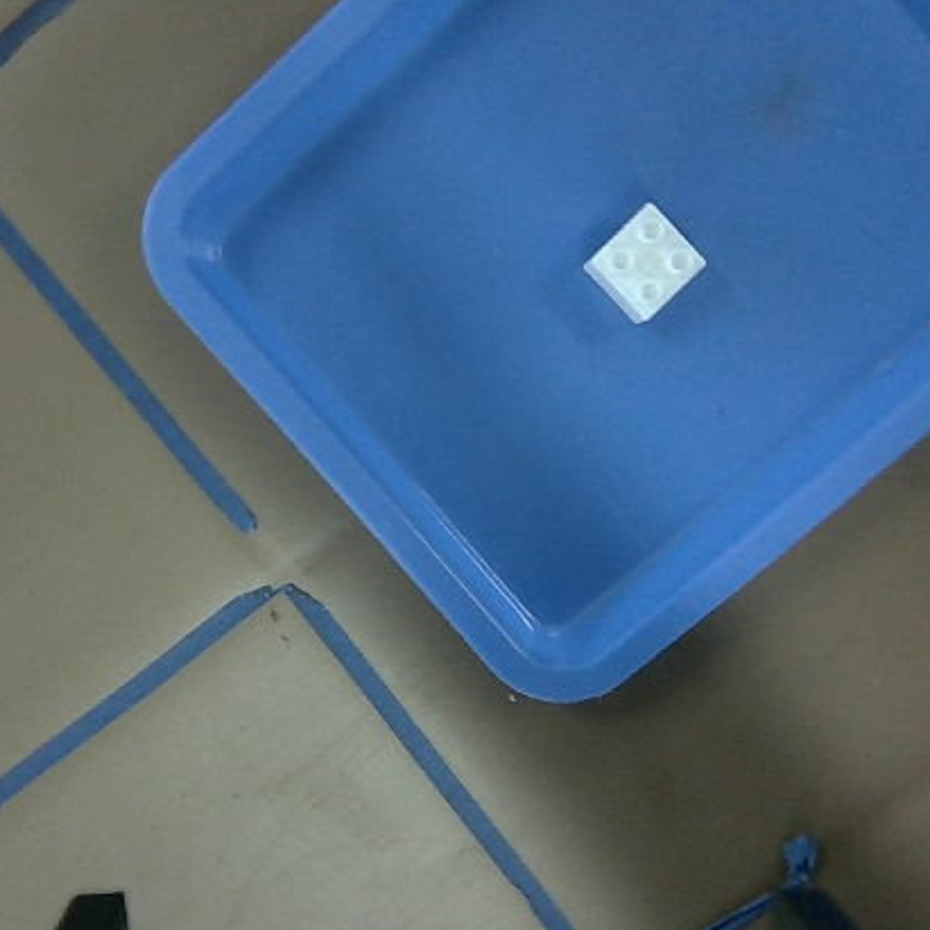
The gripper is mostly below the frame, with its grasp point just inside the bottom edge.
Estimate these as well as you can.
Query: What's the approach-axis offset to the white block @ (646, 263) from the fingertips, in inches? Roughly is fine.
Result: 10
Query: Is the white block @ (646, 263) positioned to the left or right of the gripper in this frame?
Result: right
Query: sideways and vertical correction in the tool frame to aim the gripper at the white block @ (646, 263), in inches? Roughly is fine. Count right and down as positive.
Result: 4, -5
